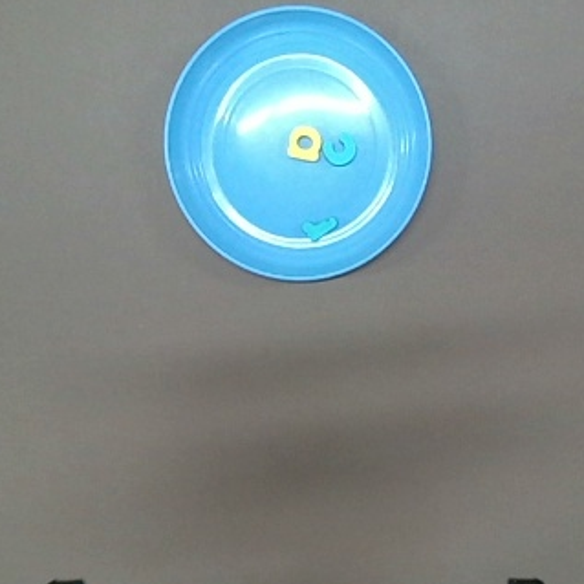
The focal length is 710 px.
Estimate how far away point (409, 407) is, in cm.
58.7
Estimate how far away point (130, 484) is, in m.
0.597
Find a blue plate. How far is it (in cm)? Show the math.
Pixel: (295, 130)
Opposite edges: (298, 8), (298, 279)
Apparent size = 279 - 8 = 271 px
Real size ≈ 19.6 cm
Distance from the camera = focal length * real size / apparent size = 710 * 19.6 / 271 = 51.4 cm
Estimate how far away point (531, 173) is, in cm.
55.2
